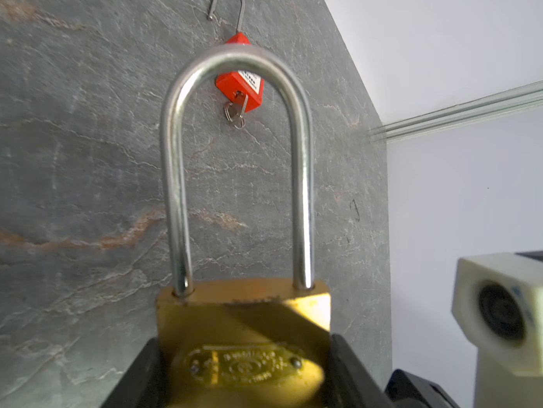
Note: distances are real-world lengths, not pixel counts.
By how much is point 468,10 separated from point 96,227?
65.8 centimetres

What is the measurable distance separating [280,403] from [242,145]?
0.610 ft

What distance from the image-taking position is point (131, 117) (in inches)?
5.87

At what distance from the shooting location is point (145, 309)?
0.476ft

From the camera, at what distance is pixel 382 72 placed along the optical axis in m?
0.622

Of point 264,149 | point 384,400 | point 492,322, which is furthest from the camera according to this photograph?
point 264,149

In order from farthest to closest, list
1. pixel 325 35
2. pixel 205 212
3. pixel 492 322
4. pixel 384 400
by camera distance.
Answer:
pixel 325 35
pixel 205 212
pixel 492 322
pixel 384 400

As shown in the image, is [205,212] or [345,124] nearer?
[205,212]

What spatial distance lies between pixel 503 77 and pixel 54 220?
822 mm

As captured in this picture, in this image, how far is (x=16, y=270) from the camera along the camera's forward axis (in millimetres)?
99

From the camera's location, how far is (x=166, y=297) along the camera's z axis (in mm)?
84

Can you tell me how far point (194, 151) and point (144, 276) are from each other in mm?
89

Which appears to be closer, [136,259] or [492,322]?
[492,322]

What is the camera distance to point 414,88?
0.663 metres

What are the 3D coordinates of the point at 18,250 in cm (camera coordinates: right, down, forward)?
(-11.0, 1.9, 10.0)

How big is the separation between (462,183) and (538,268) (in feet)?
2.173

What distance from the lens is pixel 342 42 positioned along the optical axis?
20.09 inches

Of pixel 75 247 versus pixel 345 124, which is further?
pixel 345 124

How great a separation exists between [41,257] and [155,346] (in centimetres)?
7.4

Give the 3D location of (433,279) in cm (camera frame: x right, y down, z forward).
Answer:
(35.3, 15.7, 63.2)

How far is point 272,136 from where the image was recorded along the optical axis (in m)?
0.278

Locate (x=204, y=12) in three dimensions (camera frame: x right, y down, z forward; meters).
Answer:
(-0.056, -0.147, 0.211)

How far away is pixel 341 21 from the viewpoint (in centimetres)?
51.3
